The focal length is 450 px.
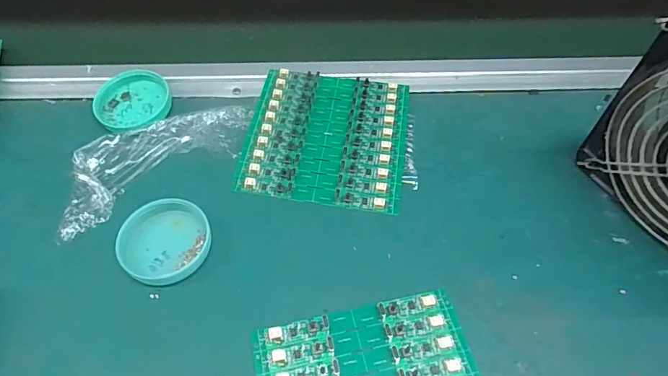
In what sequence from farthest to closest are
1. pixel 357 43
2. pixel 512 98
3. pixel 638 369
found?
1. pixel 357 43
2. pixel 512 98
3. pixel 638 369

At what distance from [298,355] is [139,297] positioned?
11.7 centimetres

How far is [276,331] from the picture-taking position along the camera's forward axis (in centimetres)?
29.3

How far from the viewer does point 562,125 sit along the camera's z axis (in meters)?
0.40

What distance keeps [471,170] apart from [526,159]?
0.05 m

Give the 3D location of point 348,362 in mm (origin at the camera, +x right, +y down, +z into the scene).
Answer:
(9, 110, 288)

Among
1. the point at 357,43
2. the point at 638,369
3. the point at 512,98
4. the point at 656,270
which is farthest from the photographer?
the point at 357,43

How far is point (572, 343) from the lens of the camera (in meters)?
0.30

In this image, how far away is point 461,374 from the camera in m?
0.28

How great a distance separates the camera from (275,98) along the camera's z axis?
1.338 feet

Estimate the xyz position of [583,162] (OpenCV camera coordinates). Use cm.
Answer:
(20.3, -2.2, 37.5)

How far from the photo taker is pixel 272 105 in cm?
40.4

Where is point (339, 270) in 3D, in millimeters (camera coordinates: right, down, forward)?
(3, 60, 328)

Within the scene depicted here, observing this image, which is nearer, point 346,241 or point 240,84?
point 346,241

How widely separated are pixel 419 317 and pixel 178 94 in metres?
0.29

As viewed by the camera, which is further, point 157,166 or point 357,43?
point 357,43

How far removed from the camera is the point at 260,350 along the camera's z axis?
291 millimetres

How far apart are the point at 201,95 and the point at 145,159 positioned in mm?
86

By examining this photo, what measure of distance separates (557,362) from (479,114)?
0.709 feet

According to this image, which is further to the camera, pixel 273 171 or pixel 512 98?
pixel 512 98

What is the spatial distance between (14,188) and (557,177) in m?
0.45

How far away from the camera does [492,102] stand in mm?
424

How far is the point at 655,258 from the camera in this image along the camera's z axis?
33.5 centimetres
